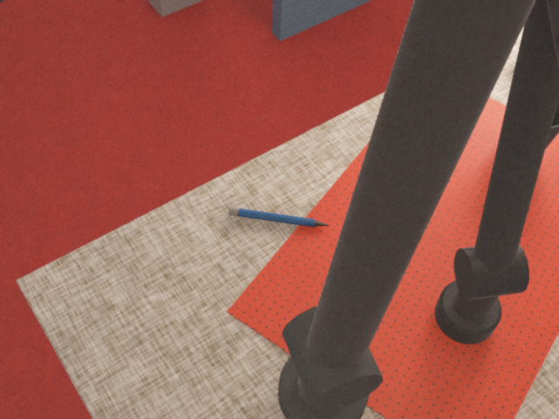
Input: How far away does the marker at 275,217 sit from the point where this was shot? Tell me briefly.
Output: 0.980 meters, roughly.
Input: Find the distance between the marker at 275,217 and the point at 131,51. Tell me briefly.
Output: Approximately 1.706 meters.
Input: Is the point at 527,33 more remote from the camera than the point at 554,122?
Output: No
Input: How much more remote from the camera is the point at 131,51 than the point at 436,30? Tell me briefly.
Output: Just about 2.125 meters.
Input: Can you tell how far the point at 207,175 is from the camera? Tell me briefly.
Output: Close to 2.211 meters.
